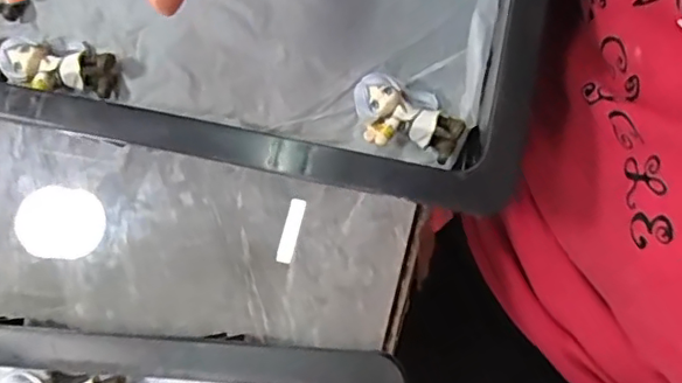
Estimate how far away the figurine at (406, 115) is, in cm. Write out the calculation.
Edge pixels: (353, 88), (463, 135)
Physical size ≈ 6.5 cm
Size in the image = √((463 − 353)² + (135 − 88)²) = 120 px
Focal length ≈ 650 px
Depth = focal length × physical size ÷ size in the image = 650 × 6.5 ÷ 120 = 35.2 cm
